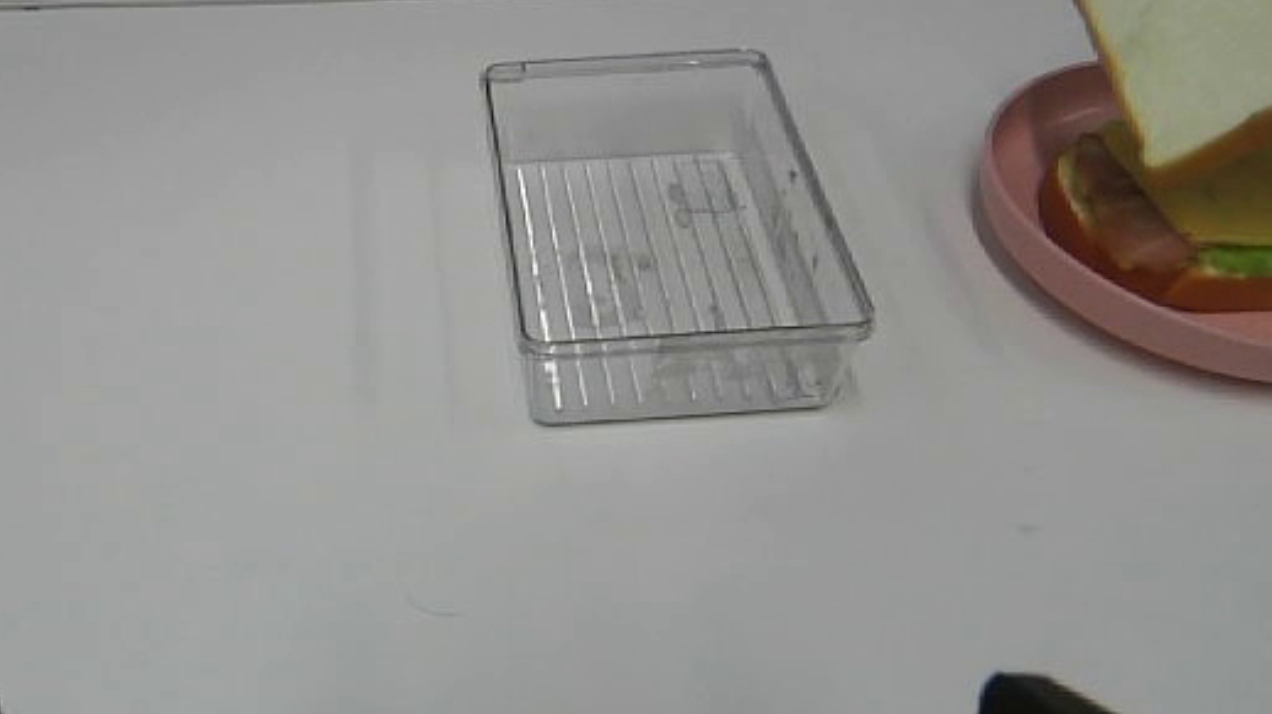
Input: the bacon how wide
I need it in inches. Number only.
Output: 1
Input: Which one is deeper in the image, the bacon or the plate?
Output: plate
